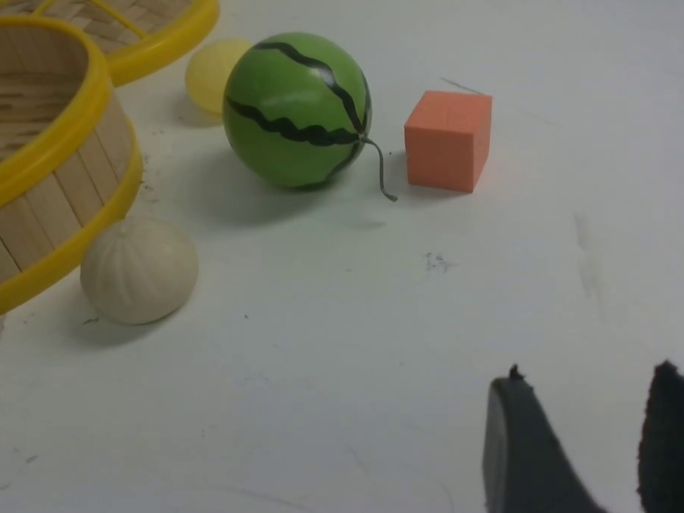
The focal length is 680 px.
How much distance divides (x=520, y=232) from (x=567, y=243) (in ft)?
0.074

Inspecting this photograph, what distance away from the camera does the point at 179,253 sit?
318mm

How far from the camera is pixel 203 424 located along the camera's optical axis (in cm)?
28.2

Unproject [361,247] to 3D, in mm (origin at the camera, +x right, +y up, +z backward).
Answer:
(10, 4, -344)

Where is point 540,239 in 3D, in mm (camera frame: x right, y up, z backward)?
(96, 8, -333)

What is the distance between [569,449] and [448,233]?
0.413 feet

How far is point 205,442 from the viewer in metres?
0.275

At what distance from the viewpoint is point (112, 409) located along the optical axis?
293 millimetres

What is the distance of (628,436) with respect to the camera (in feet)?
0.837

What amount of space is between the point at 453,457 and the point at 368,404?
40 millimetres

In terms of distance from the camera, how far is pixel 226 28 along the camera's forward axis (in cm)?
55.0

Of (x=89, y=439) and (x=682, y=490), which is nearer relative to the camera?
(x=682, y=490)

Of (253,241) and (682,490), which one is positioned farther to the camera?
(253,241)

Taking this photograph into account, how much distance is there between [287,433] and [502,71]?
286 mm

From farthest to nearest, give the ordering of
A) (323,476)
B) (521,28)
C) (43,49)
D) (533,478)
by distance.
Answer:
(521,28) > (43,49) > (323,476) > (533,478)

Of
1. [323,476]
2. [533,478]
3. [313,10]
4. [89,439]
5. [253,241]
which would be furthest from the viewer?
[313,10]

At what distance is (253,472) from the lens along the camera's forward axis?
263 millimetres

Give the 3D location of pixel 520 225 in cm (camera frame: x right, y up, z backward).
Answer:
(8.8, 1.5, -34.1)

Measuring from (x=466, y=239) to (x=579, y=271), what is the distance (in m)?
0.054

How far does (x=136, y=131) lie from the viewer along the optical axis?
454 mm

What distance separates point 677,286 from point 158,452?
0.761 feet

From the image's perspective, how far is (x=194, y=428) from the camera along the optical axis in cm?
28.1

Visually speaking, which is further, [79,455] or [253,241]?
[253,241]
